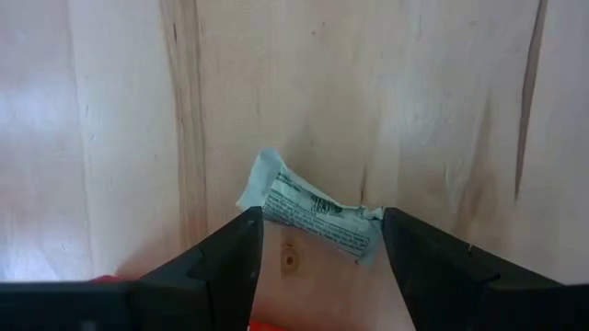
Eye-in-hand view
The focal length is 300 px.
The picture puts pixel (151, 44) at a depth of 11.7 cm.
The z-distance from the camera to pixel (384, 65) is 10.7 cm.
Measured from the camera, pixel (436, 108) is 10.6 cm away.
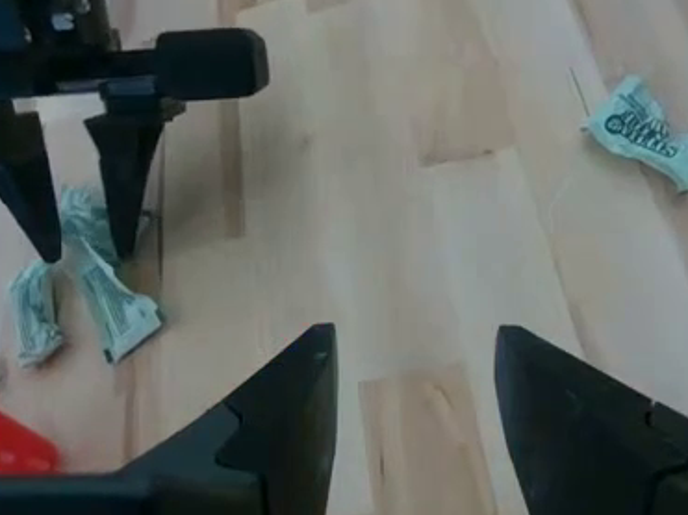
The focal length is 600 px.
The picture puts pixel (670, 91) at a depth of 25.8 cm.
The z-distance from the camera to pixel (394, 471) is 22.3 cm.
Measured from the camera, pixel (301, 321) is 25.9 cm away.
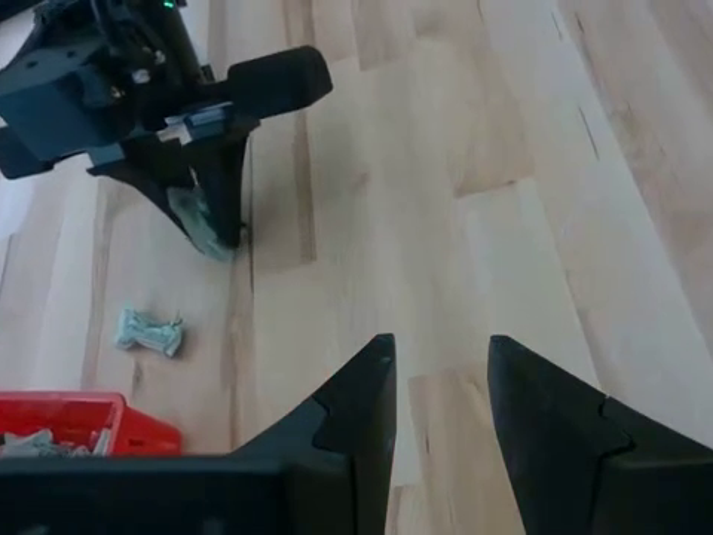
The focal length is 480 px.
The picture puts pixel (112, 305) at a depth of 34.1 cm.
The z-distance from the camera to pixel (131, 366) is 31.3 cm.
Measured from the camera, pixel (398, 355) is 24.4 cm away.
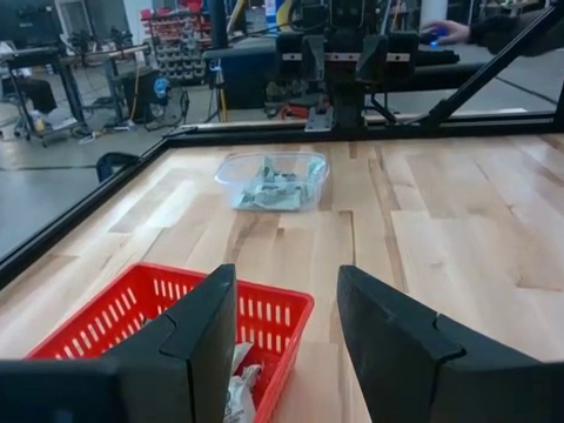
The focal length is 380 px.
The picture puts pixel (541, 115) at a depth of 74.9 cm.
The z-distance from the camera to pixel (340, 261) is 42.4 cm.
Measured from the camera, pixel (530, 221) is 46.9 cm away.
